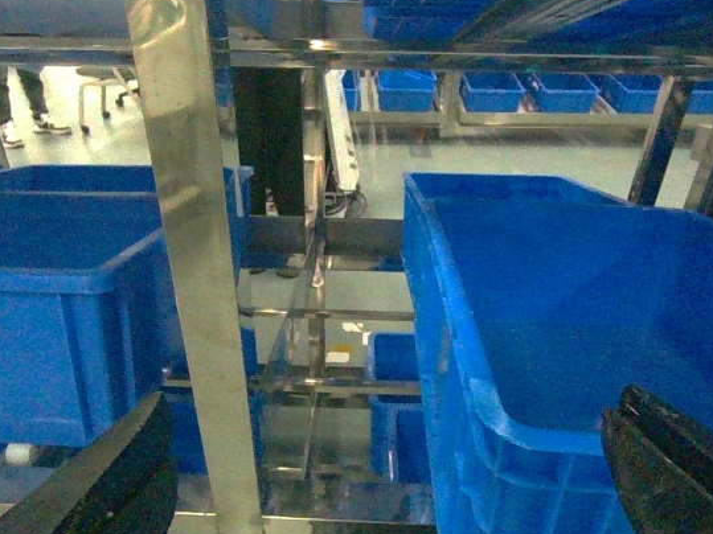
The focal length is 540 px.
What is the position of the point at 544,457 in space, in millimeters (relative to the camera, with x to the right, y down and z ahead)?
(90, 92, 255)

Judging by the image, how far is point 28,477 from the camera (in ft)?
1.47

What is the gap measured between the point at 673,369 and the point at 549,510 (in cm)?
43.0

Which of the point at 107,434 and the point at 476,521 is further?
the point at 476,521

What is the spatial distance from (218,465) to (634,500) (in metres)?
0.34

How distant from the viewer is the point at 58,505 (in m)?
0.07

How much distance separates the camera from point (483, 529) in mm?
289

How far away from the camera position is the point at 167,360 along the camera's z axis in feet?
1.85

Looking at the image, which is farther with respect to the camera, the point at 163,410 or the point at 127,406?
the point at 127,406

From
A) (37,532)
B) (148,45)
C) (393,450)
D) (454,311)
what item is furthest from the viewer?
(393,450)

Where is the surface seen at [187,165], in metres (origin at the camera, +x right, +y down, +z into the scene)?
(-0.086, -0.052, 0.272)

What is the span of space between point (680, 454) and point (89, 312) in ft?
1.42

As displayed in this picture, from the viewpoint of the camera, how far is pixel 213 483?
15.37 inches

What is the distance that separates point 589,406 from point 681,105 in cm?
68.2

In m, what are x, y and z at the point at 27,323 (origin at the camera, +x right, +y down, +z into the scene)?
(-0.267, 0.046, 0.426)

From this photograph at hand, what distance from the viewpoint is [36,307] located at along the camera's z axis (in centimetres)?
42.0

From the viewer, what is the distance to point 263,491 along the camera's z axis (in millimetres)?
415

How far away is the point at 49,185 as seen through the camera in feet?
3.31

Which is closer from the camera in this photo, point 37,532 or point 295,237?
point 37,532

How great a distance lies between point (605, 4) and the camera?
31.2 cm

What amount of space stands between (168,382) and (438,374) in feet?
1.05

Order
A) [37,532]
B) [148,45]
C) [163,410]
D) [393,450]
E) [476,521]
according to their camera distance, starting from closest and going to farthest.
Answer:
[37,532]
[163,410]
[148,45]
[476,521]
[393,450]

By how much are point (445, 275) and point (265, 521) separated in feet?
0.79
